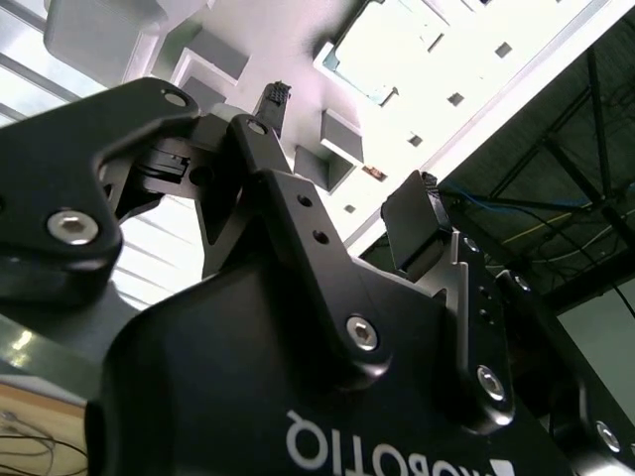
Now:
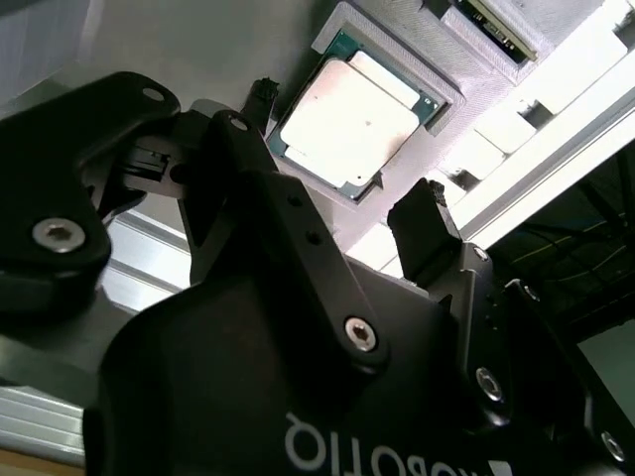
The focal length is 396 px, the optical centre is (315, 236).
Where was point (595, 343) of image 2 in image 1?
[576, 315]
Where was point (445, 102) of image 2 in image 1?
[440, 33]
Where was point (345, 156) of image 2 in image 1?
[373, 68]
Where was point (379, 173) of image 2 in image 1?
[394, 83]
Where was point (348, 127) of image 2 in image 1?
[376, 47]
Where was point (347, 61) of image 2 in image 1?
[378, 1]
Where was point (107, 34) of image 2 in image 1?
out of view
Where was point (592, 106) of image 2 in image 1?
[536, 39]
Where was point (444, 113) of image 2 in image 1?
[438, 37]
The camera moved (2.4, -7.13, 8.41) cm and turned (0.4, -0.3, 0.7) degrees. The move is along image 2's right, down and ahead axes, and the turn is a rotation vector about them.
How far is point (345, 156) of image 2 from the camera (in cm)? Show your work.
In image 1: (373, 68)
Lens distortion: small
Corrected for the turn = (373, 68) rotated by (-0.4, 0.3, -0.7) degrees = (373, 70)
Shift in y = 70 − 156 = -86 px
Pixels from centre = 70 − 236 = -166 px
Depth = (focal length × move down − pixels from centre × move ahead) ÷ shift = (396 × (-7.13) − (-166) × 8.41) ÷ (-86) = (-2823.48 − (-1396.06)) ÷ (-86) = -1427.42 ÷ (-86) = 16.6 cm
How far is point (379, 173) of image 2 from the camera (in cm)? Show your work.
In image 1: (394, 83)
Lens distortion: small
Corrected for the turn = (394, 83) rotated by (-0.4, 0.3, -0.7) degrees = (394, 85)
Shift in y = 85 − 173 = -88 px
Pixels from centre = 85 − 236 = -151 px
Depth = (focal length × move down − pixels from centre × move ahead) ÷ shift = (396 × (-7.13) − (-151) × 8.41) ÷ (-88) = (-2823.48 − (-1269.91)) ÷ (-88) = -1553.57 ÷ (-88) = 17.7 cm
